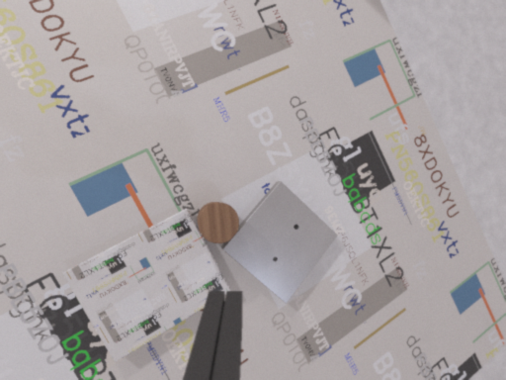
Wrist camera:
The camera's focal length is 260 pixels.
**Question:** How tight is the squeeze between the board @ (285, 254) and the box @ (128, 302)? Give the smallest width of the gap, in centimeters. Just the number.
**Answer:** 1

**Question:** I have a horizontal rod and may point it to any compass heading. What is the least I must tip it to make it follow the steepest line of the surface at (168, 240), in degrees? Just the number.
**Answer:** 0

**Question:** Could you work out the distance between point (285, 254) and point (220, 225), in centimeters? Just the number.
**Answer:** 8

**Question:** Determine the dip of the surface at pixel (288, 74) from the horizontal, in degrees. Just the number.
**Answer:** 0

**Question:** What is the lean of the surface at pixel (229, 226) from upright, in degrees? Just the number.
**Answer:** 90

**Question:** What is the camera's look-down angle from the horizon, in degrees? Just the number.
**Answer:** 77

